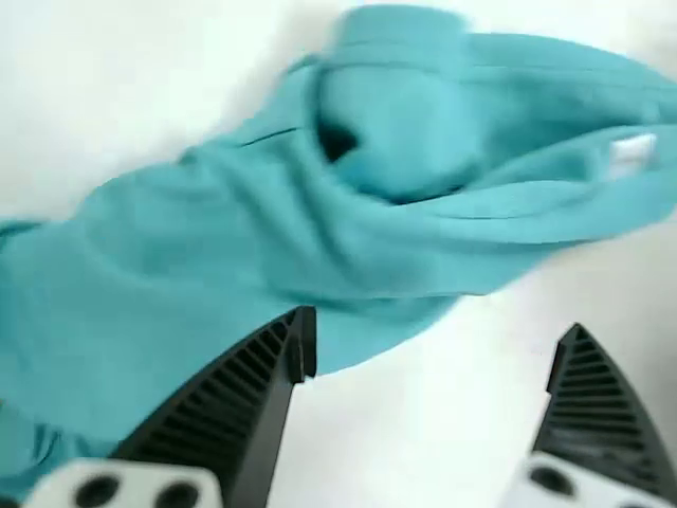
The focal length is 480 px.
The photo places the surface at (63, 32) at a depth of 17.3 cm.
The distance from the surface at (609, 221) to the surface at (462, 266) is 5.9 cm.
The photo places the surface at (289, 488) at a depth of 25.8 cm.
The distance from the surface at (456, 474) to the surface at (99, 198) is 21.9 cm.
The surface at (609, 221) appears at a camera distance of 18.8 cm.
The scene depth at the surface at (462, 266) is 19.2 cm.
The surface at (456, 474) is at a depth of 25.4 cm.
